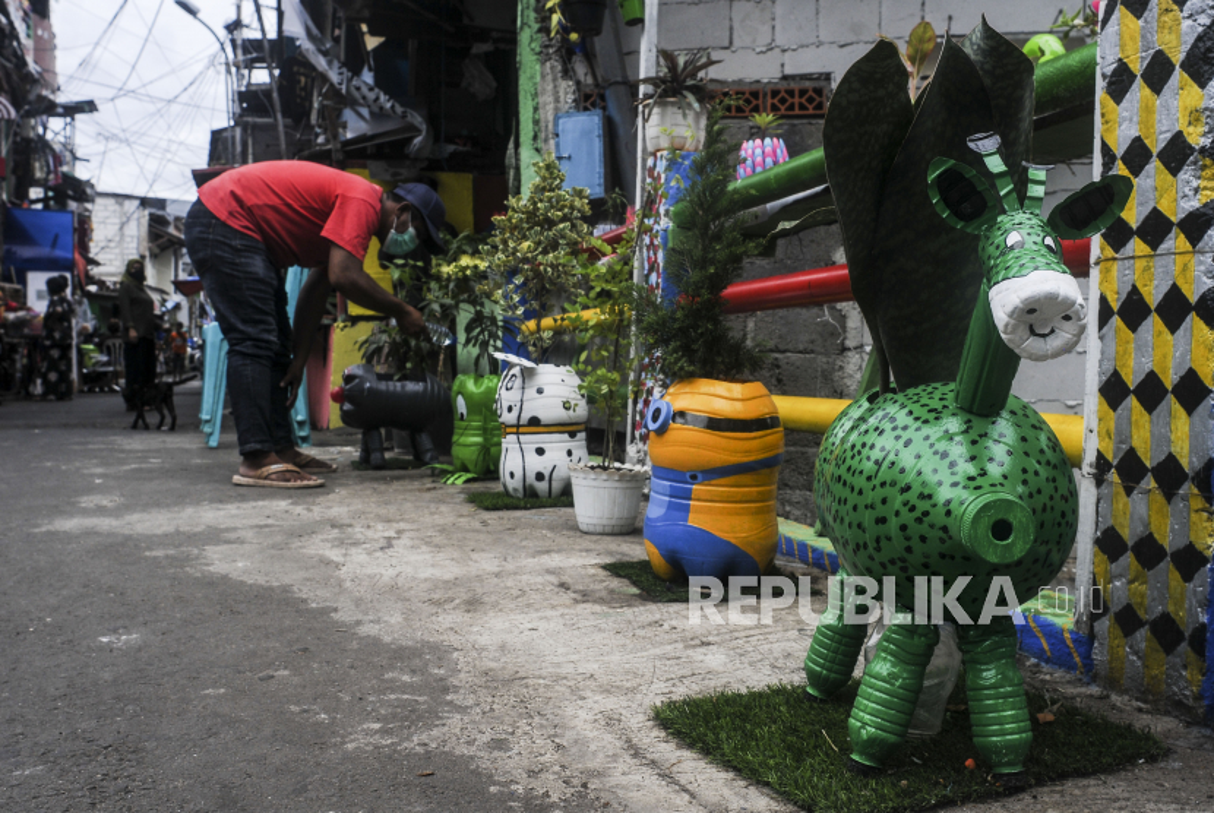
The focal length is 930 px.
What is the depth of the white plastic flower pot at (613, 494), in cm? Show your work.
Endpoints: (569, 474), (649, 474)
Physical size ≈ 30.9 cm
Size in the image = 649 − 569 = 80 px
Depth = focal length × physical size / size in the image = 930 × 30.9 / 80 = 359.2 cm
